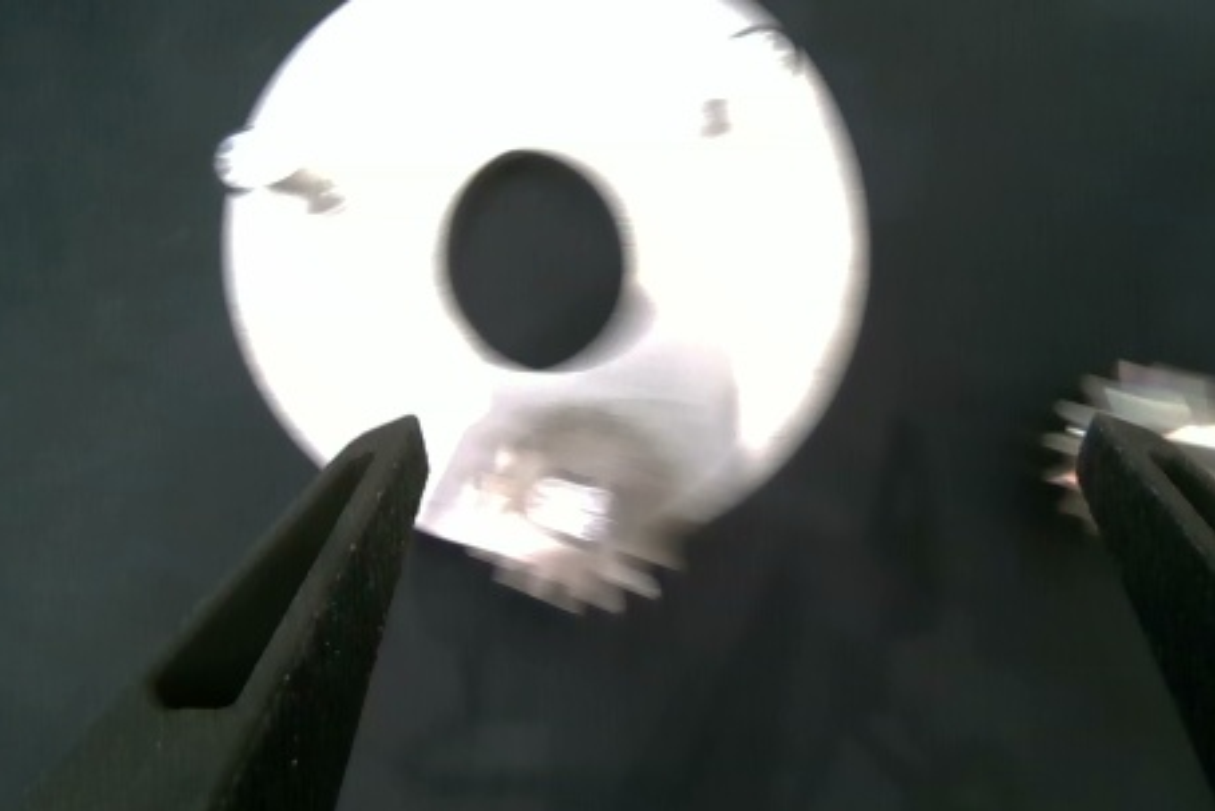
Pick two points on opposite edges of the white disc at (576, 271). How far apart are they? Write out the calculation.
Physical size ≈ 14.2 cm
Endpoints: (228, 271), (863, 271)
Size in the image = 863 - 228 = 635 px
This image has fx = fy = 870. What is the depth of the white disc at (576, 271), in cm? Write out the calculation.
Depth = focal length × physical size / size in the image = 870 × 14.2 / 635 = 19.5 cm
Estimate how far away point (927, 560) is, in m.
0.212
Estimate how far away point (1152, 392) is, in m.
0.193
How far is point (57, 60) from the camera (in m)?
0.192
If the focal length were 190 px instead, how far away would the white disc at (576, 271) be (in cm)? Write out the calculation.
Depth = focal length × physical size / size in the image = 190 × 14.2 / 635 = 4.2 cm
